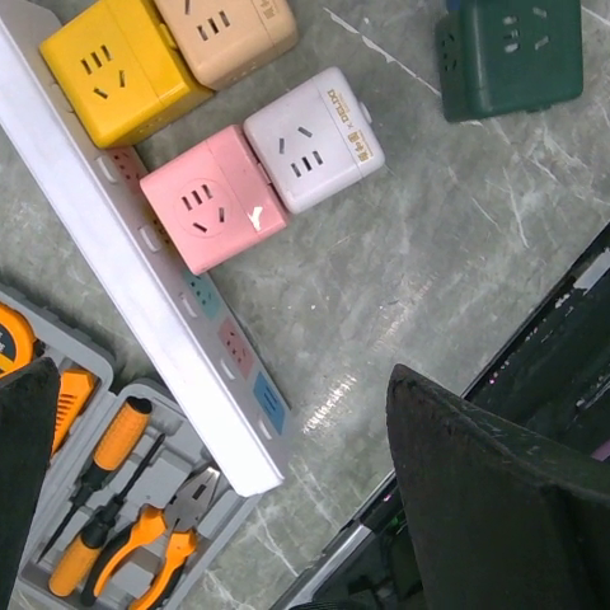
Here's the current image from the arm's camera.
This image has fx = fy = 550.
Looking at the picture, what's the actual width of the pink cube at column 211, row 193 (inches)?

It's about 2.3 inches across.

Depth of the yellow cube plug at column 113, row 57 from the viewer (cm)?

The yellow cube plug at column 113, row 57 sits about 27.1 centimeters away.

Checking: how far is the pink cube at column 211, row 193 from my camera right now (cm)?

Maybe 28.5 centimeters.

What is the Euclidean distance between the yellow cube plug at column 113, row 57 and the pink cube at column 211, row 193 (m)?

Straight line: 0.082 meters.

